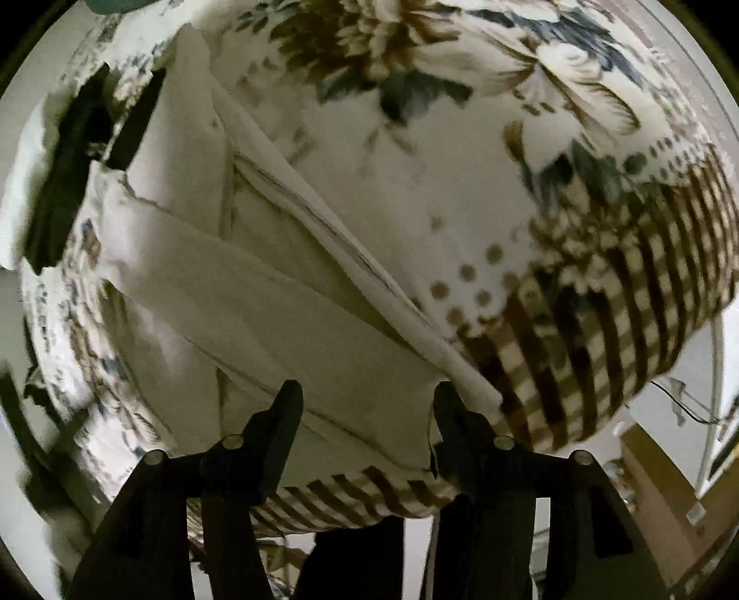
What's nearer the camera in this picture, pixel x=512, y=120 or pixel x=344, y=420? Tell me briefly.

Looks like pixel x=512, y=120.

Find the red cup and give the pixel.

This photo doesn't show any red cup.

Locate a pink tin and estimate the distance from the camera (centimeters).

I don't see the pink tin anywhere in the frame.

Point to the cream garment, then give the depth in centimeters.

x=259, y=296, 19.1 centimeters

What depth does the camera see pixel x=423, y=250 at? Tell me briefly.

I'd say 16.9 centimeters.

